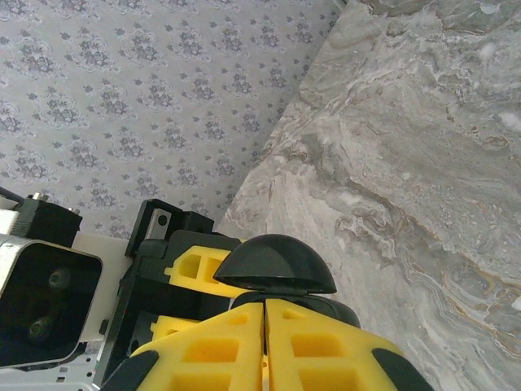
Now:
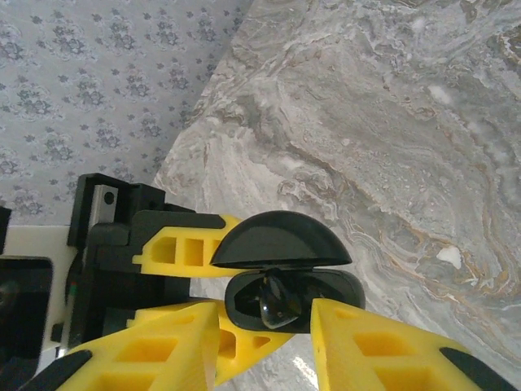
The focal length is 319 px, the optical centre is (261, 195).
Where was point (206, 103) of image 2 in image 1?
[274, 143]
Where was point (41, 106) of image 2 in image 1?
[136, 150]
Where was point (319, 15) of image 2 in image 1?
[382, 54]
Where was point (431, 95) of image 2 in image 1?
[503, 123]
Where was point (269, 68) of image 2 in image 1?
[332, 107]
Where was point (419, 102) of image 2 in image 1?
[488, 131]
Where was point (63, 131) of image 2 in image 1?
[151, 170]
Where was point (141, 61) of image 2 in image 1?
[218, 109]
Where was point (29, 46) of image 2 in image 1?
[131, 102]
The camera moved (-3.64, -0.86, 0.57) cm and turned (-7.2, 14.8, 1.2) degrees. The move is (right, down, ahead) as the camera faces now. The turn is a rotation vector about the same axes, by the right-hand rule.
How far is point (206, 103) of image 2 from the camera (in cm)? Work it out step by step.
Same point in image 1: (274, 143)
Lens distortion: small
With the camera's turn undone = (274, 143) rotated by (7.2, -14.8, -1.2) degrees = (188, 99)
Disparity in x = 188 - 206 = -18 px
Pixels from centre = 188 - 261 = -73 px
Depth = (focal length × move right - pixels from centre × move ahead) / disparity = (319 × (-3.64) - (-73) × 0.57) / (-18) = (-1161.16 - (-41.61)) / (-18) = -1119.55 / (-18) = 62.2 cm
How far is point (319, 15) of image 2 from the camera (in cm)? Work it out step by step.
Same point in image 1: (382, 54)
Lens distortion: small
With the camera's turn undone = (382, 54) rotated by (7.2, -14.8, -1.2) degrees = (296, 12)
Disparity in x = 296 - 319 = -23 px
Pixels from centre = 296 - 261 = 35 px
Depth = (focal length × move right - pixels from centre × move ahead) / disparity = (319 × (-3.64) - 35 × 0.57) / (-23) = (-1161.16 - 19.95) / (-23) = -1181.11 / (-23) = 51.4 cm
